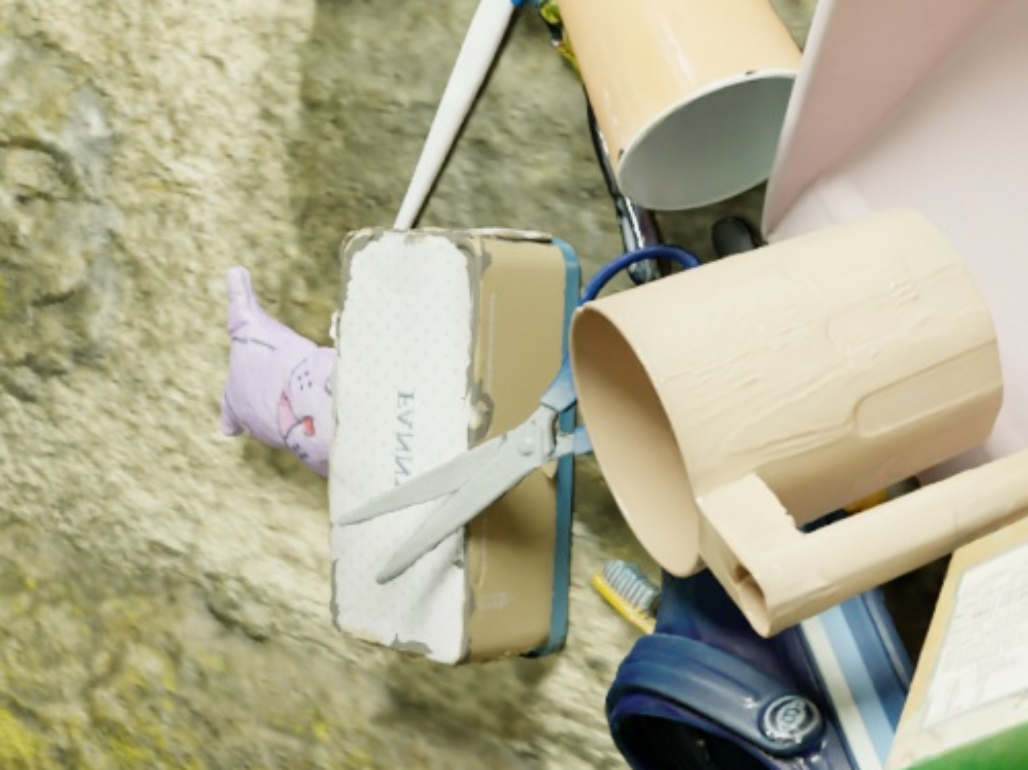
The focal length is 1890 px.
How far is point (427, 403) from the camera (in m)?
0.716
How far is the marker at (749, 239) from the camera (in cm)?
67.0
